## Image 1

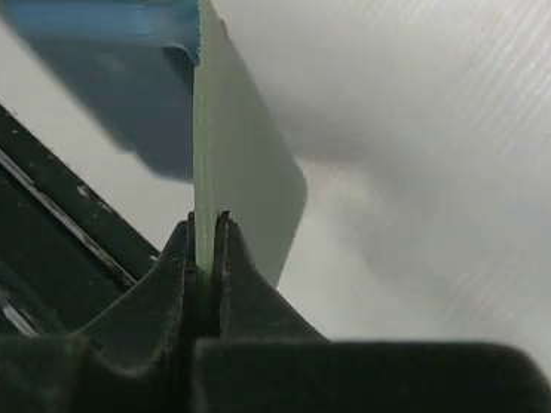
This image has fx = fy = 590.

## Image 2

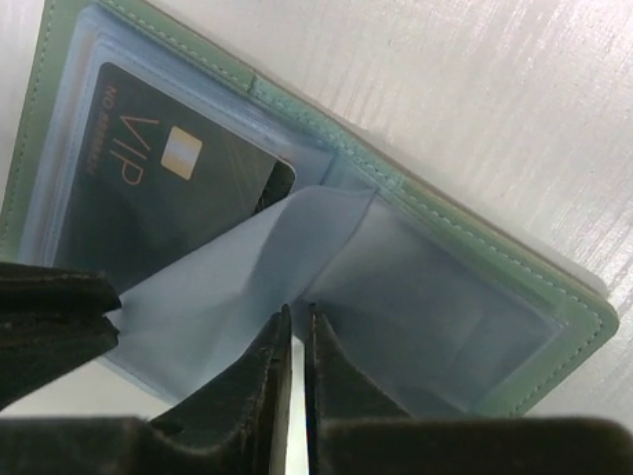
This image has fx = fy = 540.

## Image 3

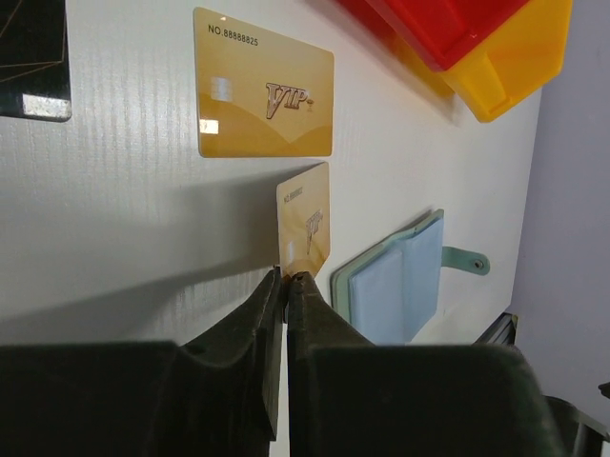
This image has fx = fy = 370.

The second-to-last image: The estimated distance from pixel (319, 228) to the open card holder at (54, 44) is 90 mm.
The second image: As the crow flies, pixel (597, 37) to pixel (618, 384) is 82 mm.
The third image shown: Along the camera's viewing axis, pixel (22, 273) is 104 mm out.
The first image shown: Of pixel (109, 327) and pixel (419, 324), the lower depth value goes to pixel (109, 327).
